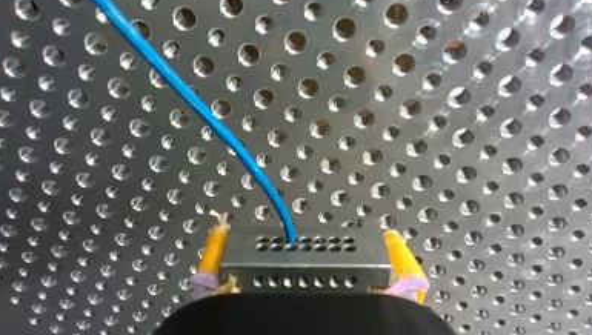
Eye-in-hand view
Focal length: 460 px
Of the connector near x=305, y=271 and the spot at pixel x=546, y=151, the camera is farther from the spot at pixel x=546, y=151.
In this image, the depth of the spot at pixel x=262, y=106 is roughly 0.202 metres.
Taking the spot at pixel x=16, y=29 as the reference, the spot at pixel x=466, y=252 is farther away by 0.056 metres.
